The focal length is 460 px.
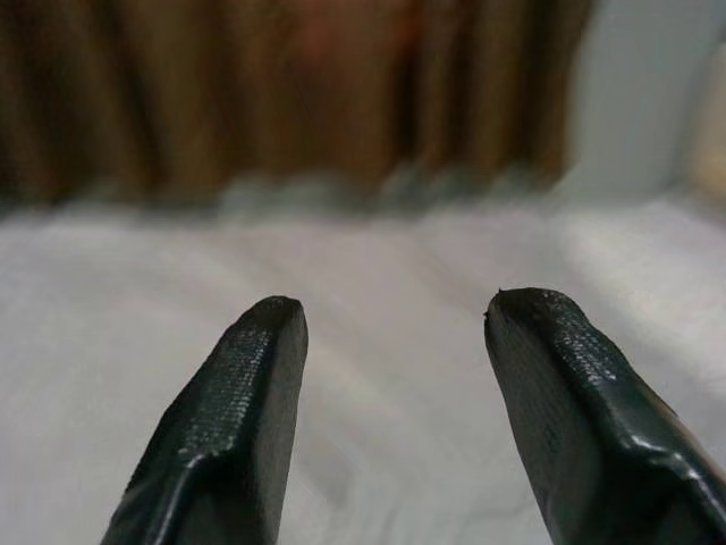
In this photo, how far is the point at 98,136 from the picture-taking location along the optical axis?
88.9 centimetres

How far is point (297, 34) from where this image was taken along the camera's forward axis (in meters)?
0.89

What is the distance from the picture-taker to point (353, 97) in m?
0.86

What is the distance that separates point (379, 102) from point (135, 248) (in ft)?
1.77

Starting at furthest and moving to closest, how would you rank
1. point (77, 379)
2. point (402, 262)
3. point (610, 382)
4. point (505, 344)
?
point (402, 262), point (77, 379), point (505, 344), point (610, 382)

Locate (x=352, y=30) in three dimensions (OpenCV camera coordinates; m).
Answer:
(-0.028, -0.436, 0.821)

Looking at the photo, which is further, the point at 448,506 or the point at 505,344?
the point at 448,506

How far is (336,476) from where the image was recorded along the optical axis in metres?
0.43

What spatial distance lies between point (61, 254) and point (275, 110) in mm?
492

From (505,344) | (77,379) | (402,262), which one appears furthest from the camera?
(402,262)

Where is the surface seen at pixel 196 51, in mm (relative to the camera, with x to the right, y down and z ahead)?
(-328, -420, 868)

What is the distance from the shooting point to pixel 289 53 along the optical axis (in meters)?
0.90

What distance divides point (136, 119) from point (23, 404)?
597mm

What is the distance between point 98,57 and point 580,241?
3.210ft

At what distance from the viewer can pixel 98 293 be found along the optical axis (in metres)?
0.76

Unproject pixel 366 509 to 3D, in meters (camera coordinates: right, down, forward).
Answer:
(-0.001, 0.209, 0.399)

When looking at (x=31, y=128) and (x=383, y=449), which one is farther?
(x=31, y=128)

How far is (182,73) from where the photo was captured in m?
0.86

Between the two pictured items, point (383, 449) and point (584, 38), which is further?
point (584, 38)

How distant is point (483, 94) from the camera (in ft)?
3.00

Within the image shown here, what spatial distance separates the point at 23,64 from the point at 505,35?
0.91 meters

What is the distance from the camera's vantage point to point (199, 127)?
907 millimetres

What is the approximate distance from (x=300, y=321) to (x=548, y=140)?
99.9 centimetres
